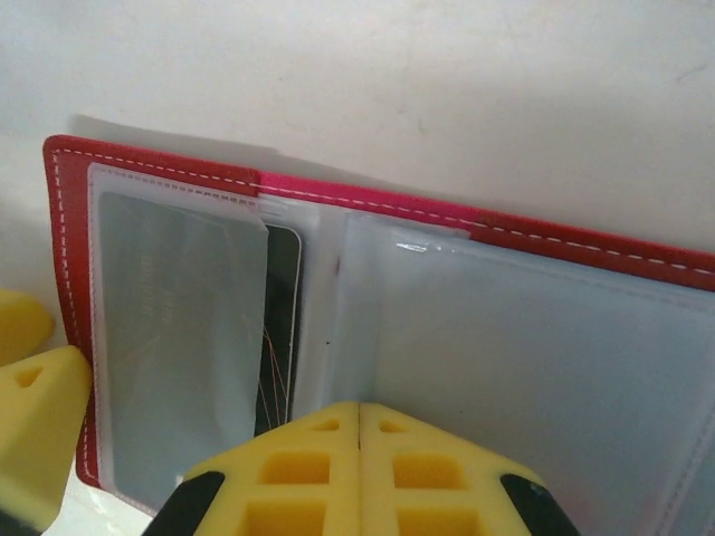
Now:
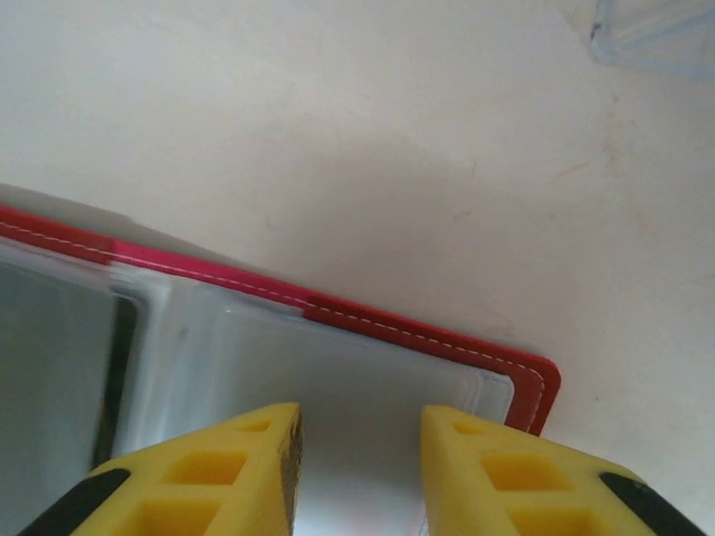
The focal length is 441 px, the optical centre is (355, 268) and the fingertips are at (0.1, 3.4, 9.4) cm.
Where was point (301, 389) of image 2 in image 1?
[480, 330]
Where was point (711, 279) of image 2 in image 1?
out of view
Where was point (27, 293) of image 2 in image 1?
[190, 232]
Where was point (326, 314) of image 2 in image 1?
[501, 235]
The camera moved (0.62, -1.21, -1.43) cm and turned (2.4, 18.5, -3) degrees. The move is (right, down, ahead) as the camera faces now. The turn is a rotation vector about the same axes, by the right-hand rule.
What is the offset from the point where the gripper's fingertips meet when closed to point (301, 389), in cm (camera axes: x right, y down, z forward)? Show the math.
Same point in image 1: (480, 330)
Lens distortion: small
With the camera's turn undone = (480, 330) rotated by (-2.4, -18.5, 3) degrees = (331, 349)
Disparity in y = 349 - 389 = -40 px
Pixels from centre = 349 - 268 = 81 px
Depth = (focal length · move down - pixels from centre · move ahead) / disparity = (441 · (-1.21) - 81 · (-1.43)) / (-40) = (-533.61 - (-115.83)) / (-40) = -417.78 / (-40) = 10.4 cm
Right of the camera = (x - centre x) · depth / focal length = (301 - 355) · 10.4 / 441 = -1.3 cm
Down from the camera = (y - centre y) · depth / focal length = (389 - 268) · 10.4 / 441 = 2.9 cm
From the fingertips = (right, down, depth) - fingertips = (-1.3, 2.9, 10.4) - (0.1, 3.4, 9.4) = (-1.4, -0.5, 1.0) cm
Between the fingers? maybe
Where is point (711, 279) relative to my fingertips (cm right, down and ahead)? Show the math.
Same point in image 1: out of view, so can't triangulate
Depth ≈ 9.3 cm
Right of the camera = (x - centre x) · depth / focal length = (711 - 355) · 9.3 / 441 = 7.5 cm
Down from the camera = (y - centre y) · depth / focal length = (279 - 268) · 9.3 / 441 = 0.2 cm
From the fingertips = (right, down, depth) - fingertips = (7.5, 0.2, 9.3) - (0.1, 3.4, 9.4) = (7.4, -3.2, -0.1) cm
Between the fingers? no
